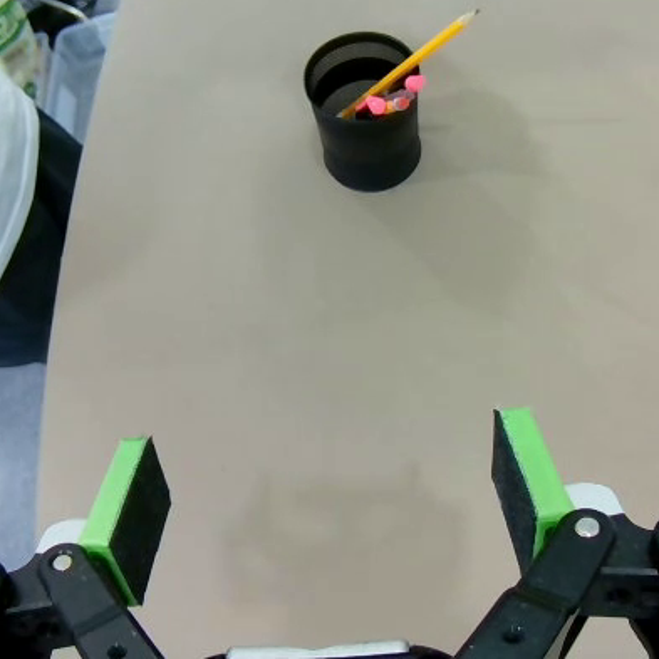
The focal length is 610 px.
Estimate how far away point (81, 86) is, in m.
1.819
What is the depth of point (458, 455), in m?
0.408
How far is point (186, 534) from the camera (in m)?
0.418
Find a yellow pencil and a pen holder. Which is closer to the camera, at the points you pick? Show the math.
Yellow pencil: pixel (406, 64), depth: about 37.5 cm
Pen holder: pixel (369, 151), depth: about 43.7 cm
Depths: 37.5 < 43.7
Closer: yellow pencil
